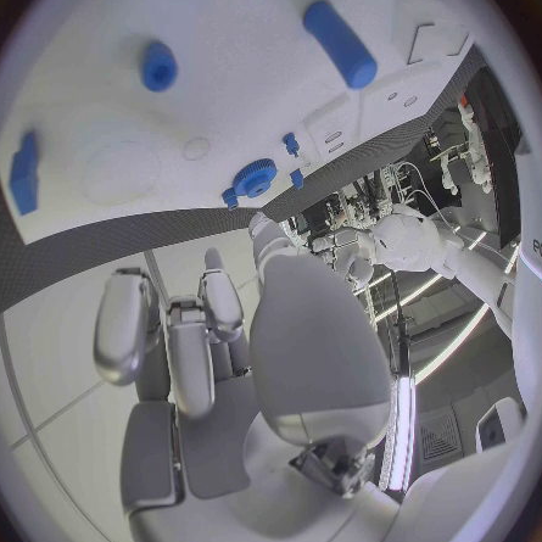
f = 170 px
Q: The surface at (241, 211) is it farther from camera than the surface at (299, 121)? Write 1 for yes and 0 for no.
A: 1
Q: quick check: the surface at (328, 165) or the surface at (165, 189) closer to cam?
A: the surface at (165, 189)
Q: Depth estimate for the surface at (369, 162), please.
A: around 40 cm
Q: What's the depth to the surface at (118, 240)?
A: around 16 cm
